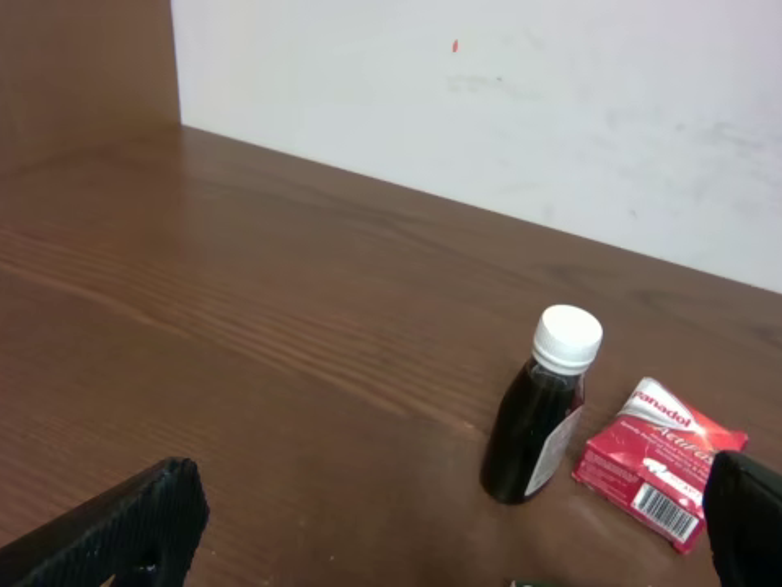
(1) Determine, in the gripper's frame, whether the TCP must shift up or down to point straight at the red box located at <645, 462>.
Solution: The gripper should go down.
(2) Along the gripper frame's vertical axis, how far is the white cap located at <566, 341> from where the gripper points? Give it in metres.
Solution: Move 0.052 m down.
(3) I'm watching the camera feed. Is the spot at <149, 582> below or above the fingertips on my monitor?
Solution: In the image, the spot at <149, 582> is below the fingertips.
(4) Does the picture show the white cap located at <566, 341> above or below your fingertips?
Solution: The white cap located at <566, 341> appears above the fingertips in the picture.
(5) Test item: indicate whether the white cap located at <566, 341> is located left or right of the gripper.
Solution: Easy: right.
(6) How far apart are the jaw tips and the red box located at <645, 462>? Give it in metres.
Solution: Close to 0.229 m.
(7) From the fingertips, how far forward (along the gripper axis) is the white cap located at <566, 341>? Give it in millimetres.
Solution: About 135 mm.
